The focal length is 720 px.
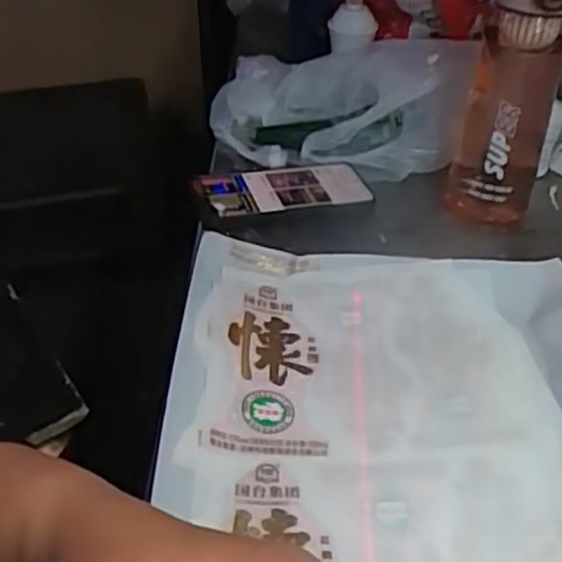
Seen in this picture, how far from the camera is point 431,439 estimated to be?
1.548ft

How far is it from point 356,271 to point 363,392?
0.117 metres

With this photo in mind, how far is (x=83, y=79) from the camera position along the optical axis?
100.30 inches

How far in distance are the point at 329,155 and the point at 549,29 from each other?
254 mm

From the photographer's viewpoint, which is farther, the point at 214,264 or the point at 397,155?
the point at 397,155

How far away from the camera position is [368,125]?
2.552 ft

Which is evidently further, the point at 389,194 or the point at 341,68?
the point at 341,68

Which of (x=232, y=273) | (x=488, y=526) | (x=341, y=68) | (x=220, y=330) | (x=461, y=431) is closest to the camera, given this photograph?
(x=488, y=526)

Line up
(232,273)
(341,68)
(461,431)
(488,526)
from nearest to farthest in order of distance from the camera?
(488,526) < (461,431) < (232,273) < (341,68)

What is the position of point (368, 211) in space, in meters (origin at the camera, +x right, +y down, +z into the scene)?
(0.085, -0.067, 0.694)

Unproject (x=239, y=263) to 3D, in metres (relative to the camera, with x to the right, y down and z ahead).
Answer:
(-0.034, -0.014, 0.585)

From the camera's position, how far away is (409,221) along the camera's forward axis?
27.29 inches

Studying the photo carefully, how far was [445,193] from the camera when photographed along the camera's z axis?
72.3cm

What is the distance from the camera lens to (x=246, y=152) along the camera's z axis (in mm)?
766

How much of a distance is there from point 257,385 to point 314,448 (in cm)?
6.3

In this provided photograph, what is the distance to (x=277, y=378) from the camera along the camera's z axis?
50.9cm

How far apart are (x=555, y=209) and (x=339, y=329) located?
0.312m

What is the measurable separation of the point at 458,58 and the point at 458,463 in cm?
43.9

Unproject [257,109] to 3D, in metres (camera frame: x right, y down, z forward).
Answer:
(-0.026, -0.195, 0.822)

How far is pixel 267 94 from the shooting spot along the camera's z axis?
83.4cm

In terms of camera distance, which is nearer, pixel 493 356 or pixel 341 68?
pixel 493 356

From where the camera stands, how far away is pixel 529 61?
1.991ft

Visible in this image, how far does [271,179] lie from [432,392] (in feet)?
0.976
